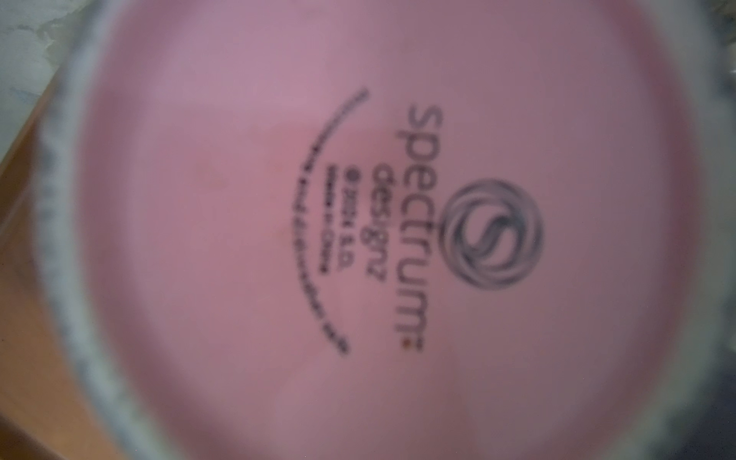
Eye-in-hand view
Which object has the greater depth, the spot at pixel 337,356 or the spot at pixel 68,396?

The spot at pixel 68,396

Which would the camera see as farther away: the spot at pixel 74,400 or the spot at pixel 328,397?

The spot at pixel 74,400

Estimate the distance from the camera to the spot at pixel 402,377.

About 7.7 centimeters

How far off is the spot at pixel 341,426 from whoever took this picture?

About 6.3 centimeters

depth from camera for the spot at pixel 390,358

About 7.8 centimeters

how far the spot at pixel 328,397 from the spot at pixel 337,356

About 1.1 centimeters

